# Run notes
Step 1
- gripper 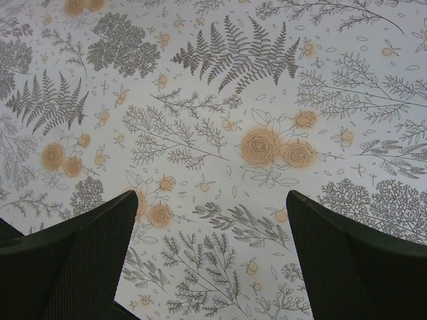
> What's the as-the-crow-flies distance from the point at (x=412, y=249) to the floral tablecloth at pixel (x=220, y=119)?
They're about 254 mm apart.
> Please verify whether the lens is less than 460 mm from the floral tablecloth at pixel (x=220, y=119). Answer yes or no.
Yes
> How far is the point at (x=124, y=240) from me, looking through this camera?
I'd estimate 127 mm.
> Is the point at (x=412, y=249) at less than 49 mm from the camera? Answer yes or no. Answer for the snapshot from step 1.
No
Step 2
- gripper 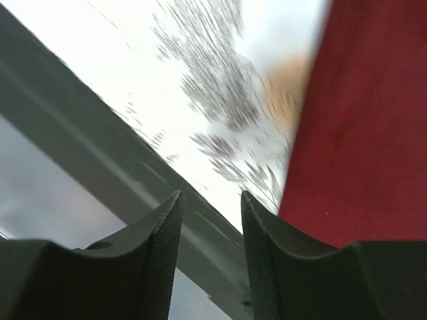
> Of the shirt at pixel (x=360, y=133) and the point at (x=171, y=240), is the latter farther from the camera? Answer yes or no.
No
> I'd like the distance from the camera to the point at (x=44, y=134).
255 mm from the camera.
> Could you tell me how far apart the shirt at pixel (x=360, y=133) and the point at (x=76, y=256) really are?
That's roughly 133 mm.
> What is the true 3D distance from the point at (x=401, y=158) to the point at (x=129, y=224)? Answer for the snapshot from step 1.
I'd say 255 mm.
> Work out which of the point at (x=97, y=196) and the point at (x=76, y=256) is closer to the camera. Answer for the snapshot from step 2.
It's the point at (x=76, y=256).
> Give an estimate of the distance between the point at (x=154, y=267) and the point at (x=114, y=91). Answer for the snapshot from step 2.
The distance is about 144 mm.
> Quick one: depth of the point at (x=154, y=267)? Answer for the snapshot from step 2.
About 79 mm.
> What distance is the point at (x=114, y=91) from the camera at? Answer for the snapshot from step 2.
About 185 mm from the camera.
